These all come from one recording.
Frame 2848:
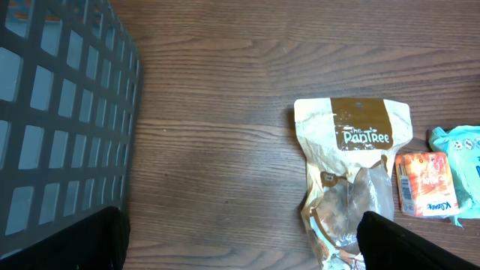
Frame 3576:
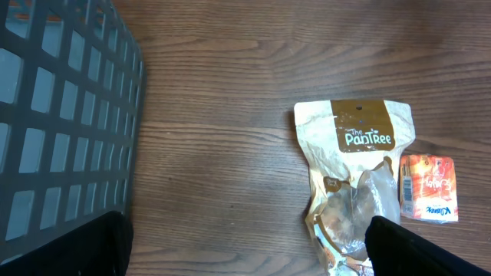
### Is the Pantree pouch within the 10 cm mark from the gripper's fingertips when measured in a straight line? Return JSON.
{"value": false}

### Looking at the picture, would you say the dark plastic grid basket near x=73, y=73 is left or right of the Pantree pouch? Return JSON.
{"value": "left"}

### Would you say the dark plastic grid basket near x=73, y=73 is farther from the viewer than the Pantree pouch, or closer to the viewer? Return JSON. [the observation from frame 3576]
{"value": "closer"}

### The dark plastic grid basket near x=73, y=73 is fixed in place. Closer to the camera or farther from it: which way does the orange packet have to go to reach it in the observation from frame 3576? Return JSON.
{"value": "closer"}

